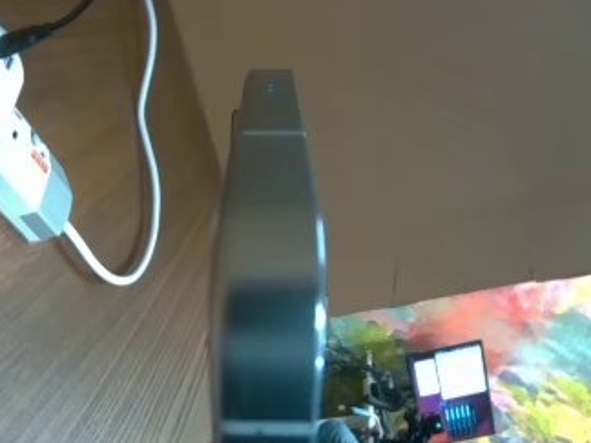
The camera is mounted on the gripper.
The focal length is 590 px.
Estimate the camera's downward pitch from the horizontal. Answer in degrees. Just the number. 11
